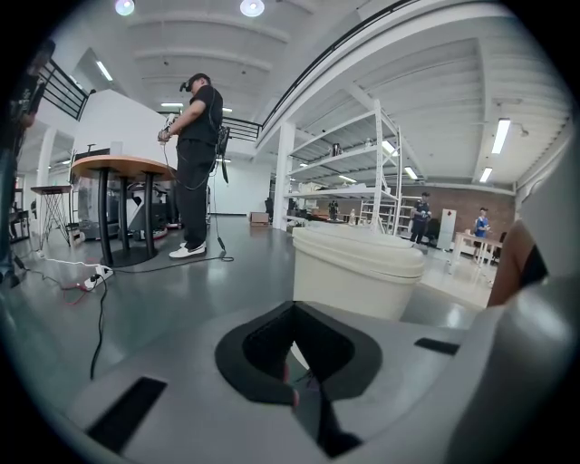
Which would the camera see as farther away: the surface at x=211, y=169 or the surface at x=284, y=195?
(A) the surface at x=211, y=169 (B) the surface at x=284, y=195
(B) the surface at x=284, y=195
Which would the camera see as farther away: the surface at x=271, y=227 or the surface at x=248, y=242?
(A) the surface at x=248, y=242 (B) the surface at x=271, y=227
(B) the surface at x=271, y=227
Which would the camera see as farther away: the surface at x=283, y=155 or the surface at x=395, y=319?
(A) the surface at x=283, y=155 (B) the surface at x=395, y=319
(A) the surface at x=283, y=155
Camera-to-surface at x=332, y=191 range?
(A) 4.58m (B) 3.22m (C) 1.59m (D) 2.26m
(C) 1.59m
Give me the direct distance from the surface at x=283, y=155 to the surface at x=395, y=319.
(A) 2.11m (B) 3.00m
(B) 3.00m
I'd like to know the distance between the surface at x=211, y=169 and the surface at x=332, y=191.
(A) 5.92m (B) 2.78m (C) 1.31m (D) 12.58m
(C) 1.31m
